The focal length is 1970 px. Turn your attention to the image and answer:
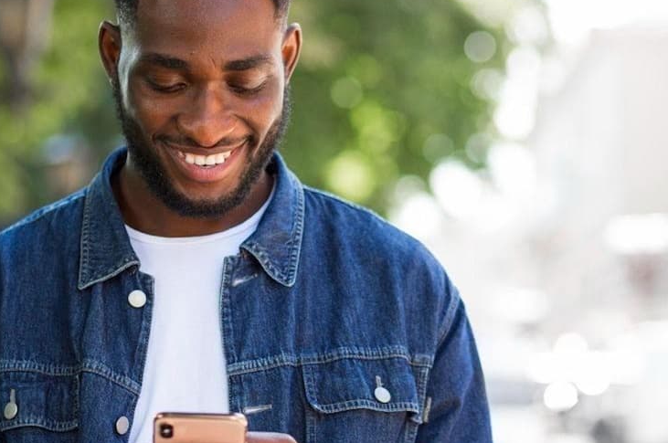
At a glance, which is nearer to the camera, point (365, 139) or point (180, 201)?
point (180, 201)

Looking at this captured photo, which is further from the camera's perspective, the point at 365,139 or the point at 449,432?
the point at 365,139

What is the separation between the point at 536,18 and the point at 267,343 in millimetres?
22043

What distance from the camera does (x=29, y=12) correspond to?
40.1ft

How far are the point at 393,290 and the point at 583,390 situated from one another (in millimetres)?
34174

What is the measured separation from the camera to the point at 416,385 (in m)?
2.76

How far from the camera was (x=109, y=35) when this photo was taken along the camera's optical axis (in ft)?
9.41

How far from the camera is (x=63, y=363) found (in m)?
2.76

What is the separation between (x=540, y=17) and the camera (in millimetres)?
24399

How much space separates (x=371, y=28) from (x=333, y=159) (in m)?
1.57

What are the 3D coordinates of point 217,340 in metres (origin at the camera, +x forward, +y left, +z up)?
(2.76, 0.16, -0.17)

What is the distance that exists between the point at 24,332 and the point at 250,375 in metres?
0.33

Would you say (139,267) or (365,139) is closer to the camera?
(139,267)

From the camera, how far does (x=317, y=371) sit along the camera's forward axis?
275cm

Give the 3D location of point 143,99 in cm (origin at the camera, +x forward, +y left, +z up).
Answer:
(267, 26, 17)

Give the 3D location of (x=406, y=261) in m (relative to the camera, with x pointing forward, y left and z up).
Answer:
(2.85, -0.10, -0.06)

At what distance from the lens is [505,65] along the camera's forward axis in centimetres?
2391

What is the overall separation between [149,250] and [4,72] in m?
11.2

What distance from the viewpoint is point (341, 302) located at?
2811 mm

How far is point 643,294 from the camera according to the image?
222 ft

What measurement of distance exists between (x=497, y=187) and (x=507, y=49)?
93.7 inches
